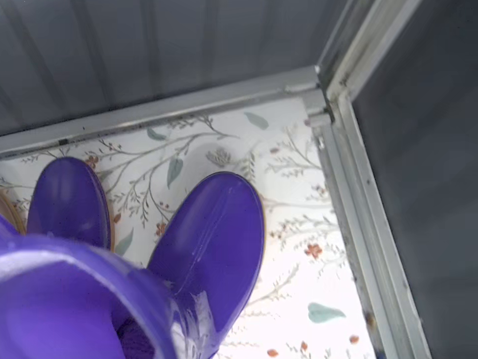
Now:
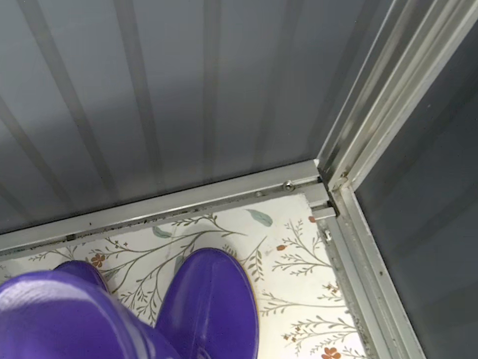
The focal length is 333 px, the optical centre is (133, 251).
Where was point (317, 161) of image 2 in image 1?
[317, 67]
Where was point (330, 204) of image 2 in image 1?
[326, 111]
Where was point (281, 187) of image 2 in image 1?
[279, 93]
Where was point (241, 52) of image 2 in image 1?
out of view
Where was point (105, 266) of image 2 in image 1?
[98, 168]
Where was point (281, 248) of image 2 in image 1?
[274, 151]
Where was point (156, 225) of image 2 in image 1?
[151, 128]
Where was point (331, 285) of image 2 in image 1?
[320, 187]
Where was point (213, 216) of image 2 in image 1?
[209, 119]
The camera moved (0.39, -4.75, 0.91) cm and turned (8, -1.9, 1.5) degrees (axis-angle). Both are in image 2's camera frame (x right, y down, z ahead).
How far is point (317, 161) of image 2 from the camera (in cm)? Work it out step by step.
In image 1: (317, 67)
Lens distortion: small, but non-square pixels can throw off triangulation
Depth: about 38.1 cm
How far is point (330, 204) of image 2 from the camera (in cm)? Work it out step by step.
In image 1: (326, 111)
Lens distortion: small, but non-square pixels can throw off triangulation
Depth: about 36.4 cm
